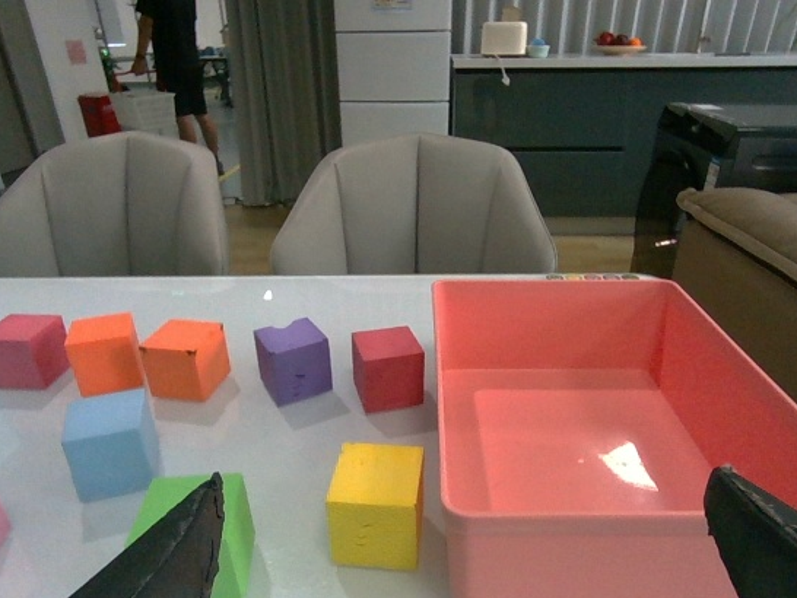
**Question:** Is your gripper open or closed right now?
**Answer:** My gripper is open, with its two fingers spread wide apart.

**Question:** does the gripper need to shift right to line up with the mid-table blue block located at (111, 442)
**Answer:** No

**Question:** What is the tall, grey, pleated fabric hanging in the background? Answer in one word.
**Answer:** Curtain

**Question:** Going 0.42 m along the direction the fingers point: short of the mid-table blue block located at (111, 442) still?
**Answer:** No

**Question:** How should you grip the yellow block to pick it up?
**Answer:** Gently, by two opposite sides.

